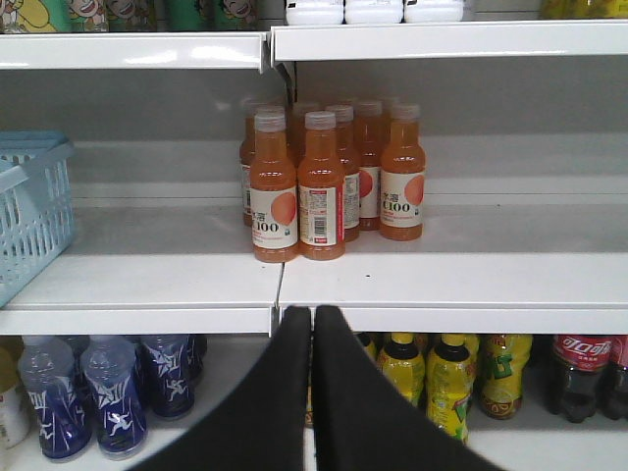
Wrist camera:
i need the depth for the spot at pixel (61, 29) 50.7 centimeters
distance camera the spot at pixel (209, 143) 84.9 centimeters
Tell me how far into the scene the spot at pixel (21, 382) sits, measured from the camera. 75.6 centimeters
